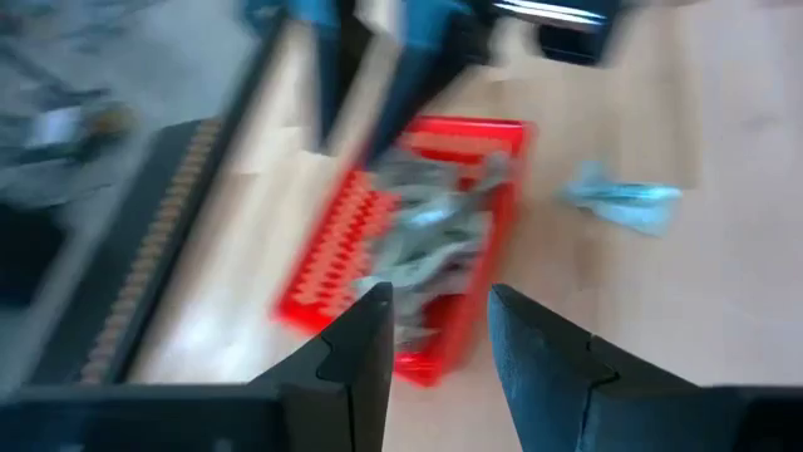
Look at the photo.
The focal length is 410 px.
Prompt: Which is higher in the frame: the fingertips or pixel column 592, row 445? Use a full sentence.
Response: The fingertips are higher in the frame.

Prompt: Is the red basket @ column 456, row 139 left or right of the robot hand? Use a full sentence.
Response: From the hand's current position, the red basket @ column 456, row 139 is to the right.

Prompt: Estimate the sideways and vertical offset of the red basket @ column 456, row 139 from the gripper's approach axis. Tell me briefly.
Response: Shift 2 cm right and 2 cm up.

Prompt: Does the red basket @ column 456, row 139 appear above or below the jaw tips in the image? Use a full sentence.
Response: In the image, the red basket @ column 456, row 139 is above the jaw tips.

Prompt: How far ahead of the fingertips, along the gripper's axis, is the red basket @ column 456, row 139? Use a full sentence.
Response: For the fingertips to be even with the red basket @ column 456, row 139, the arm must advance 16 cm.

